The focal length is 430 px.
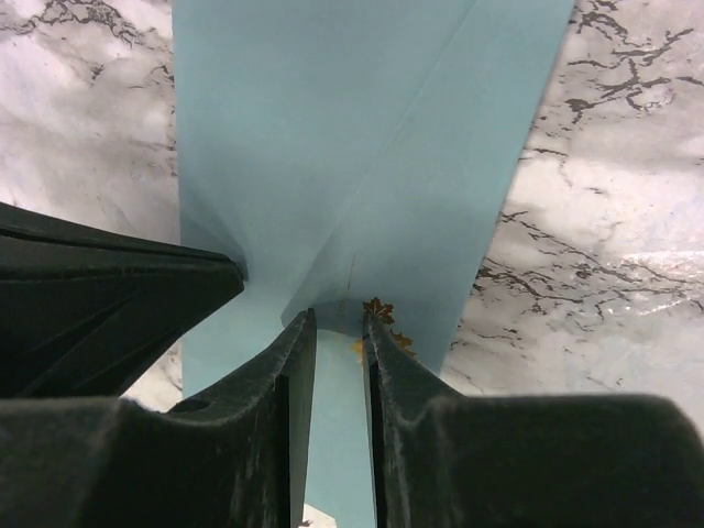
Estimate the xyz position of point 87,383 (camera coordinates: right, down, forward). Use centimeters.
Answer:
(-8.5, 3.7, 13.5)

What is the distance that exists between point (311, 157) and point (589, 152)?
7.7 centimetres

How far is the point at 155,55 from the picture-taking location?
0.465ft

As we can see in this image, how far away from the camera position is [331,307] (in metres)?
0.15

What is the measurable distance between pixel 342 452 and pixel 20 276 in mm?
137

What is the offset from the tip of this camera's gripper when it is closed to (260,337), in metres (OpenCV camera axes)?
(-0.033, 0.009, 0.025)

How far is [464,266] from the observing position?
13.0cm

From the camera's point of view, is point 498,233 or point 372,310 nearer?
point 498,233

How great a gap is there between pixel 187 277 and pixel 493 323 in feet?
0.33

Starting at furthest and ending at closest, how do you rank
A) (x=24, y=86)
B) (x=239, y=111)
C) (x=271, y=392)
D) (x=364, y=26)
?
(x=24, y=86) → (x=239, y=111) → (x=364, y=26) → (x=271, y=392)

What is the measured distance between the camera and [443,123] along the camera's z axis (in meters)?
0.12

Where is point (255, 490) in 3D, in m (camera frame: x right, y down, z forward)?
(-0.018, 0.041, 0.078)

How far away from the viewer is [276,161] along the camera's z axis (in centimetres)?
14.0

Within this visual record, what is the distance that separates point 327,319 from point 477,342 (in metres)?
0.05

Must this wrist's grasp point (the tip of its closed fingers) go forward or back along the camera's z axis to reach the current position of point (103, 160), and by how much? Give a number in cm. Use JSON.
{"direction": "forward", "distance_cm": 2.0}

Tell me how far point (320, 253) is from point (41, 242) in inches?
3.12

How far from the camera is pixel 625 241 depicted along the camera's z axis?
112 mm

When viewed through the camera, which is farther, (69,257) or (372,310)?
(372,310)

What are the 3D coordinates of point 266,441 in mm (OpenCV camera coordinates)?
(-18, 35, 87)

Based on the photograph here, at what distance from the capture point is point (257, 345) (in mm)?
176

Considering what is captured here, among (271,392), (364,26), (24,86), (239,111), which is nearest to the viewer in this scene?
(271,392)

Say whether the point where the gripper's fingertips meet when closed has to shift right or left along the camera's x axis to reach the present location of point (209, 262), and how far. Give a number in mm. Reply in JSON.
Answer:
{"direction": "left", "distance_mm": 44}

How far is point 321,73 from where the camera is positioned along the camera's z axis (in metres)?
0.12

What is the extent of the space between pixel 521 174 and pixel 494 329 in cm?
4.9

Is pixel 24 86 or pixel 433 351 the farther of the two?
pixel 24 86

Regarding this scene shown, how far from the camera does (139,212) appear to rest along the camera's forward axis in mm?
174

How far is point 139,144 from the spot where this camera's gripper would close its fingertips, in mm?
100
